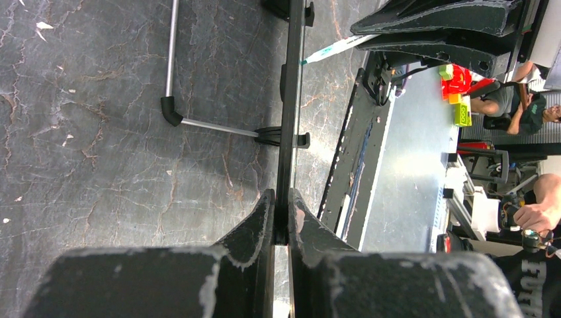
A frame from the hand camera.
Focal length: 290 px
The lateral move that lines the hand up with the marker is 63 mm to the right.
The fingertips would draw even with the marker after a forward move of 169 mm.
